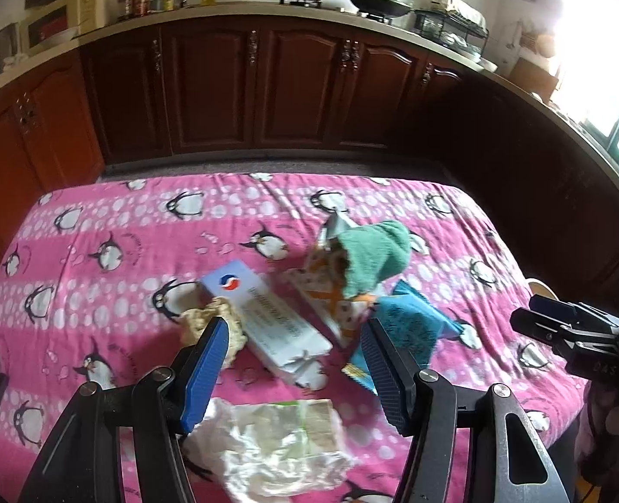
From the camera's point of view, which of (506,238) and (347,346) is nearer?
(347,346)

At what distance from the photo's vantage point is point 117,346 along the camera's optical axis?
0.189m

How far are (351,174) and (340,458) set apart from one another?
4.406 feet

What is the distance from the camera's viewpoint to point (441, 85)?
1.091 m

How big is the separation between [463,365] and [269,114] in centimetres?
120.1

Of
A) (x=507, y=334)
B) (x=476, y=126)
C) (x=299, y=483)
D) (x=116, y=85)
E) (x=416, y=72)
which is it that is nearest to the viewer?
(x=299, y=483)

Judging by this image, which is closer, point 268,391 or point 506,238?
point 268,391

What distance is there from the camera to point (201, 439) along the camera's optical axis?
0.146 m

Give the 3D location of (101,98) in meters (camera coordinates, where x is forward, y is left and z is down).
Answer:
(0.755, 0.900, -0.694)

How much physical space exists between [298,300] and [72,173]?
1146 mm

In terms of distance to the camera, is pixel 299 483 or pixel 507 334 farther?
pixel 507 334

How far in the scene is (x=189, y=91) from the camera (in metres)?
0.907

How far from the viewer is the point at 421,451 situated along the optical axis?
0.045 metres

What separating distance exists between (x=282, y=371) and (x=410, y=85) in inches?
54.87

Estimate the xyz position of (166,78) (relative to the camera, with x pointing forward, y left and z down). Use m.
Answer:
(0.824, 0.584, -0.732)

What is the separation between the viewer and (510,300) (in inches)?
11.60

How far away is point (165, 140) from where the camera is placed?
1.050 meters

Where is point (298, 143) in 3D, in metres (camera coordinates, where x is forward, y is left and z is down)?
(1.268, 0.053, -0.542)

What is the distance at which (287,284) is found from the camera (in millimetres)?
243

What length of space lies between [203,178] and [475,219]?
1.447 ft

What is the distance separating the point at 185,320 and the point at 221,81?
3.612ft

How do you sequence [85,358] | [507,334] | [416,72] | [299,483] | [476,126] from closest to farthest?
[299,483]
[85,358]
[507,334]
[416,72]
[476,126]

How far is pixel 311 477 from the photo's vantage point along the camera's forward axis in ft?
0.407
